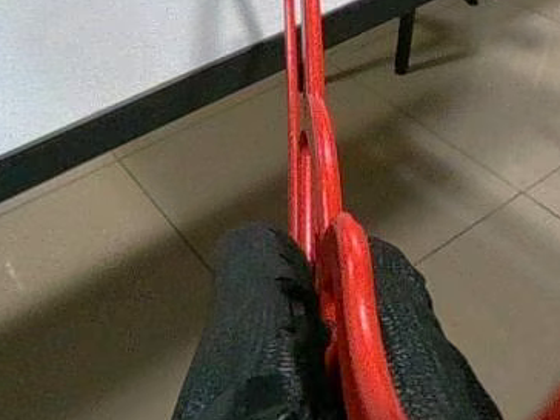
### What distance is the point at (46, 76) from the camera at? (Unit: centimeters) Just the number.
19.7

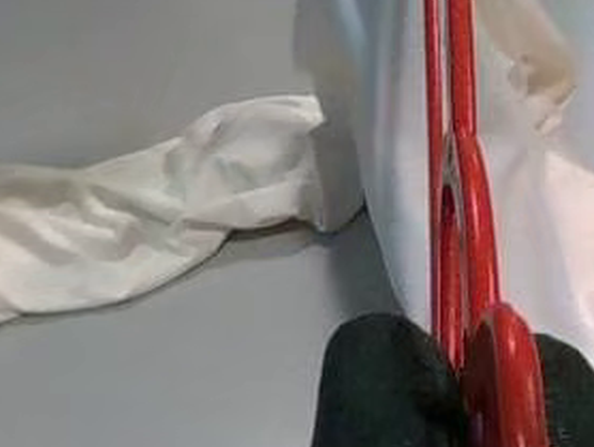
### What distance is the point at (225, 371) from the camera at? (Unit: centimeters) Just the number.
33.5

